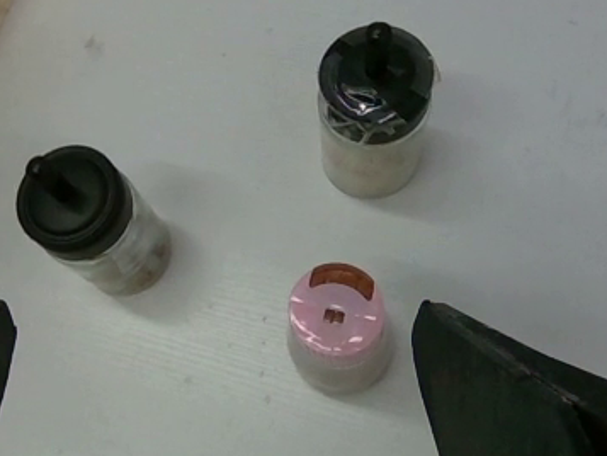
**Question:** How far left or right of the fingertips is the pink-capped jar?
[A] 6 cm to the left
[B] 6 cm to the right
**Answer:** [B]

**Question:** How far does the hand need to go straight ahead to be even with the pink-capped jar?
[A] 4 cm
[B] 8 cm
**Answer:** [B]

